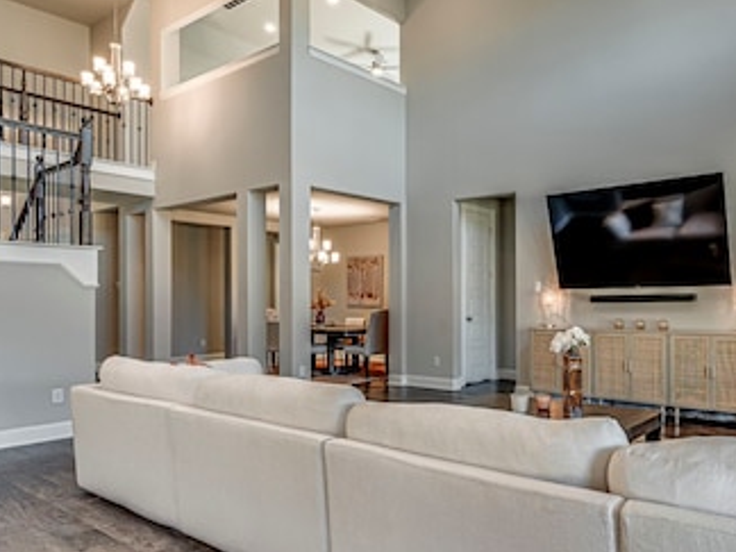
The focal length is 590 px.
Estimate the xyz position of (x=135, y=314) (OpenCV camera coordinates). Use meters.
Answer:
(-3.20, 0.61, 9.53)

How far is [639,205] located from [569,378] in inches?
110

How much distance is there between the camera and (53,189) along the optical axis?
22.7 ft

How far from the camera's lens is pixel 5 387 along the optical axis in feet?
17.5

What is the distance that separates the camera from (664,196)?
208 inches

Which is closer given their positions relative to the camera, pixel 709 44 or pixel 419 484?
pixel 419 484

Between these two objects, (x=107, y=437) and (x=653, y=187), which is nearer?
(x=107, y=437)

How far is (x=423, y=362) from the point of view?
7616 millimetres

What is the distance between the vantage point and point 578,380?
3.43 meters

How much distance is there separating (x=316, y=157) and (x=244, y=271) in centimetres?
160

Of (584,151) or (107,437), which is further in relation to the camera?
(584,151)

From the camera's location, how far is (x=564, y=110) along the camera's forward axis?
6.35m

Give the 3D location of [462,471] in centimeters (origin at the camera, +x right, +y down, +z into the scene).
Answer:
(29, 57, 167)

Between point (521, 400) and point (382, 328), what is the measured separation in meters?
4.89

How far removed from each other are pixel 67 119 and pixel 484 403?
8.11 metres

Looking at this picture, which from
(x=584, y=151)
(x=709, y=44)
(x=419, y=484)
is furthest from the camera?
(x=584, y=151)

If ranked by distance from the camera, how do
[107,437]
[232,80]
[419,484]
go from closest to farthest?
1. [419,484]
2. [107,437]
3. [232,80]

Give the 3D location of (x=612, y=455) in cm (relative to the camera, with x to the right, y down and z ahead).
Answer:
(65, 48, 143)

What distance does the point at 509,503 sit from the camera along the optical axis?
150 cm

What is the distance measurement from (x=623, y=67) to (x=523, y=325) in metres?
3.00

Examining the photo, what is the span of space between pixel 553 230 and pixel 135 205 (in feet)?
19.9

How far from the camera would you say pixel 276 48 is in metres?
7.05

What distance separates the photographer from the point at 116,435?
3.36 m
